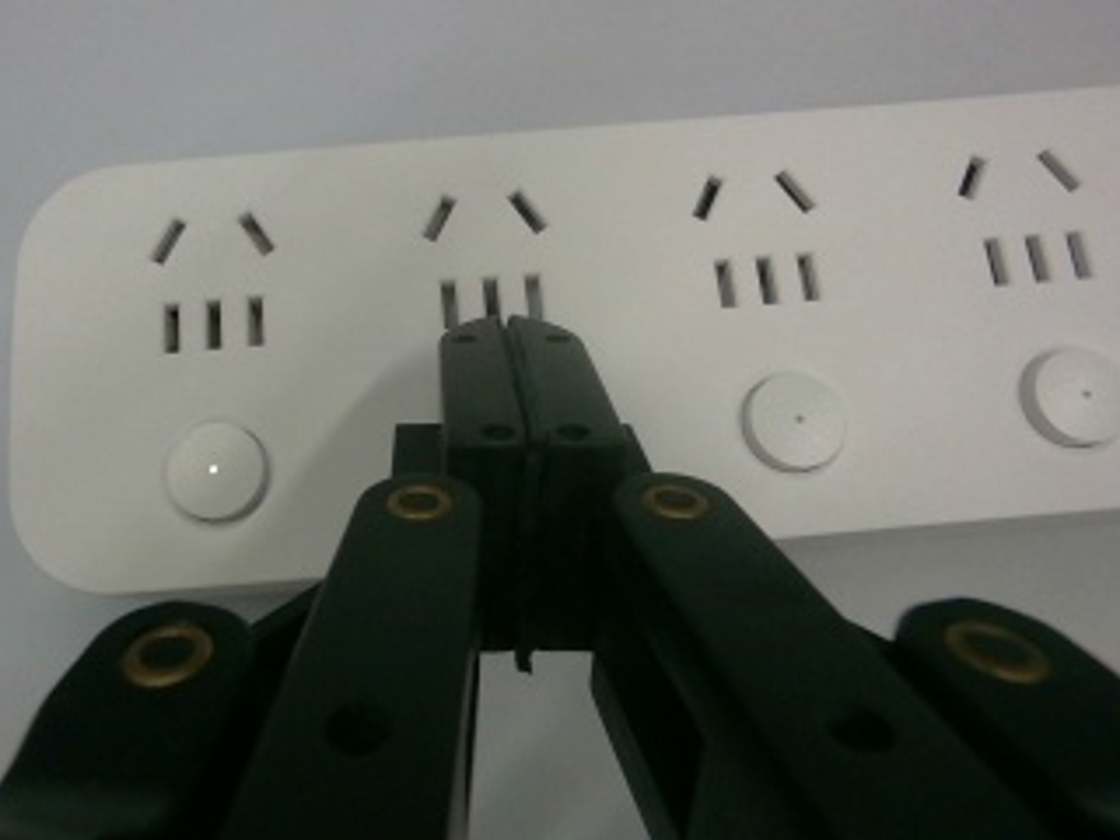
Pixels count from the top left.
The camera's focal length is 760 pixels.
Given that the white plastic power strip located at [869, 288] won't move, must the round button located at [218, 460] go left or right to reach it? right
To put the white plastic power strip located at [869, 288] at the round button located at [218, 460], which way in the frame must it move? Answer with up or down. down
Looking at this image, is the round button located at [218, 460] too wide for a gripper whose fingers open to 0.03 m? No
